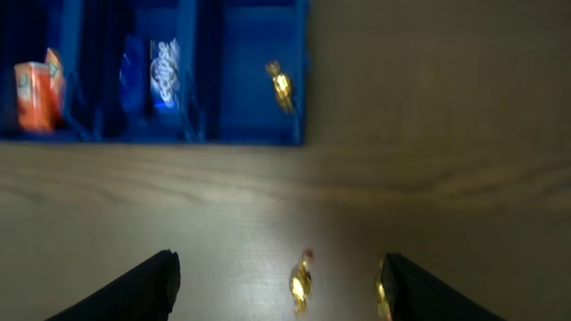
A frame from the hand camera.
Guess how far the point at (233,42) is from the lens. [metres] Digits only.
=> 0.322
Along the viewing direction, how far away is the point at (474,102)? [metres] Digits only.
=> 0.313
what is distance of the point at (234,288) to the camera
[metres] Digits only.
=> 0.299
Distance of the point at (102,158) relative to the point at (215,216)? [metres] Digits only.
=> 0.140
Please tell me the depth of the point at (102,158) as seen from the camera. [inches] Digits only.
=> 12.4
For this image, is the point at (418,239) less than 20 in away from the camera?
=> yep
